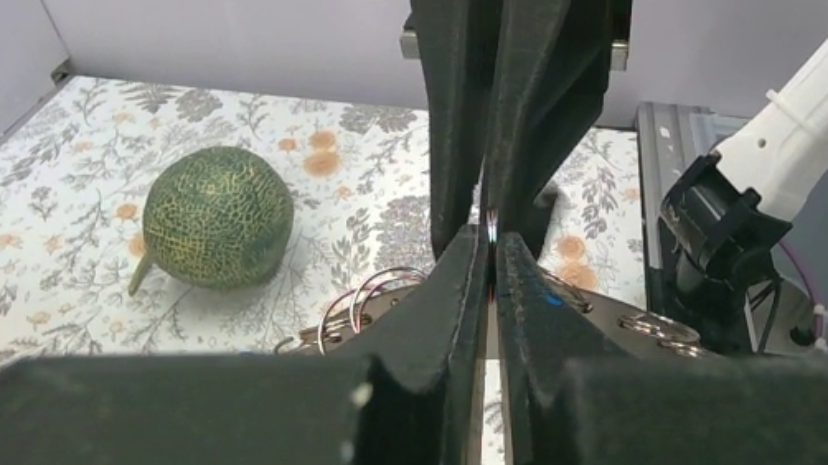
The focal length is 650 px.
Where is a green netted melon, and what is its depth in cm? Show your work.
Position in the image: (220, 211)
Edge pixels: (206, 149), (213, 287)
Size in pixels = √((213 - 206)² + (287 - 149)²) = 138 px
Real size ≈ 11.3 cm
Depth = focal length × real size / size in pixels = 650 × 11.3 / 138 = 53.2 cm
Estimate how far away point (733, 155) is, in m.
0.486
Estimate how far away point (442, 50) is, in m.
0.171
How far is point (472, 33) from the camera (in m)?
0.173
